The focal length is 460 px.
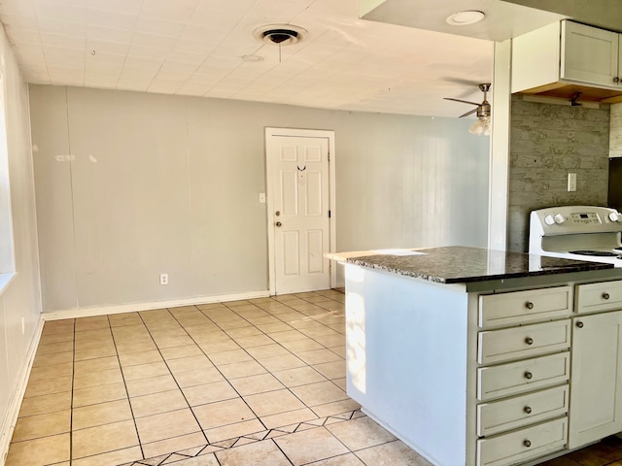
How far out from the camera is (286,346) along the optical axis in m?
3.59

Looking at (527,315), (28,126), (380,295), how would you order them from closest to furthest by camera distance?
(527,315)
(380,295)
(28,126)

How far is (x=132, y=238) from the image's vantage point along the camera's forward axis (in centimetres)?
470

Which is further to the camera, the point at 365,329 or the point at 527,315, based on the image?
the point at 365,329

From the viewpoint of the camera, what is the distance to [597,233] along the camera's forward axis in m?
2.79

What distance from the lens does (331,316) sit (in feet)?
14.7

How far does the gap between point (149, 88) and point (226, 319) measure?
2.39m

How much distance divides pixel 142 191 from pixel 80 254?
33.9 inches

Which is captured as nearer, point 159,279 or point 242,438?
point 242,438

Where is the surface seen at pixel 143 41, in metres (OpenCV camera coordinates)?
(-1.14, -1.31, 3.11)

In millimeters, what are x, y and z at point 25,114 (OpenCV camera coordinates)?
(-2513, -1049, 4020)

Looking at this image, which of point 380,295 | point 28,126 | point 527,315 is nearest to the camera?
point 527,315

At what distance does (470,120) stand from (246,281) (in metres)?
3.88

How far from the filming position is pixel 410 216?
624cm

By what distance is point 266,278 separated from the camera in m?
5.39

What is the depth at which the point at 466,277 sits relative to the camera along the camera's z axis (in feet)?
5.41

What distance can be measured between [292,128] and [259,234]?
4.28ft

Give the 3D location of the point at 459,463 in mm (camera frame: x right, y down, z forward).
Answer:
(564, 878, 1735)

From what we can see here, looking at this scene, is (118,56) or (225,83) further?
(225,83)

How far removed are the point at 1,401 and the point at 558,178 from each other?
3.24 m

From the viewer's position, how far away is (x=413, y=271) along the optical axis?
5.99ft

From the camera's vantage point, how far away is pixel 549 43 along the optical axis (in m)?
2.36

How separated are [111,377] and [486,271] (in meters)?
2.49
